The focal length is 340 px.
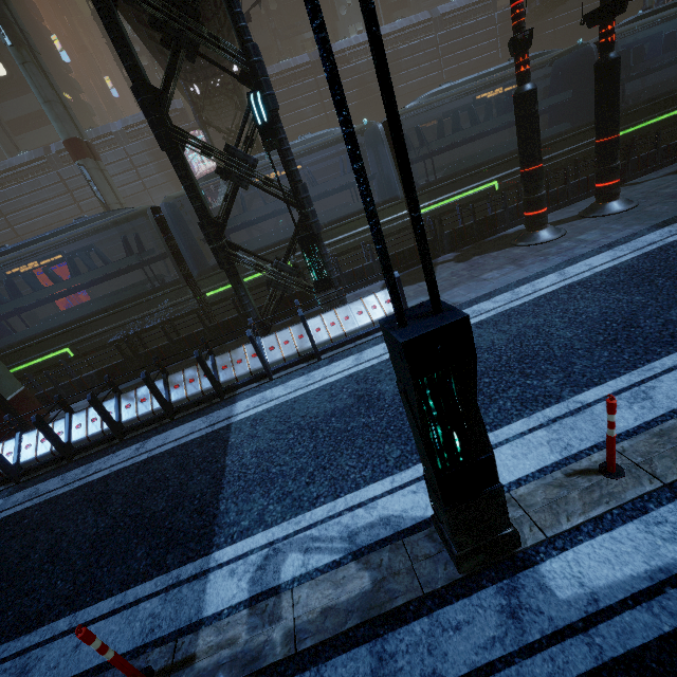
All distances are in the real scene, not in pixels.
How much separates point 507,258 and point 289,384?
7.07 meters

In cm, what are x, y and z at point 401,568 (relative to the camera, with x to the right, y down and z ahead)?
(62, 226, 333)

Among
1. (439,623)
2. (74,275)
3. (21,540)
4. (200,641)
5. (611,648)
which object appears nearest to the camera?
(611,648)

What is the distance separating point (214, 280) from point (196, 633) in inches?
407

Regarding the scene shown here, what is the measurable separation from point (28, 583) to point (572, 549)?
6.95 meters

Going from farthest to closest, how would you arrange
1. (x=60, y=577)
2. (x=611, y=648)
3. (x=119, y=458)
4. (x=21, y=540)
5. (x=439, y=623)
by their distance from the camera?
(x=119, y=458), (x=21, y=540), (x=60, y=577), (x=439, y=623), (x=611, y=648)

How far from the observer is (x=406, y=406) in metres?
2.66

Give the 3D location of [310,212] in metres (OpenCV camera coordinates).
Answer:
(-0.75, -3.37, 9.02)

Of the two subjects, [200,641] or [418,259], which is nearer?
[200,641]

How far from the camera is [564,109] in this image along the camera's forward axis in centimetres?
1398

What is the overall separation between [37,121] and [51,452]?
48297 mm

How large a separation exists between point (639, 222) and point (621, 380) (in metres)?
6.86

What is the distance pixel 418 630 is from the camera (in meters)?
2.89

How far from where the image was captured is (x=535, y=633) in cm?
262

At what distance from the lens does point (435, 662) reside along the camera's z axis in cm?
266

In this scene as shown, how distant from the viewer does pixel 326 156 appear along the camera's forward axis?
3297 cm

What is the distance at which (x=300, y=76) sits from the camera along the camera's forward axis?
3084 centimetres

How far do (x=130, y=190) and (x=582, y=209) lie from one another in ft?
114

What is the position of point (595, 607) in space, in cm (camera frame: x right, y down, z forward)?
(200, 210, 263)

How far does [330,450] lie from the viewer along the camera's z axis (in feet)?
16.9

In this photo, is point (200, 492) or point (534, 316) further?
point (534, 316)

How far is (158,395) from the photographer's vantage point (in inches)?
292

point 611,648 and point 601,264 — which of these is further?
point 601,264
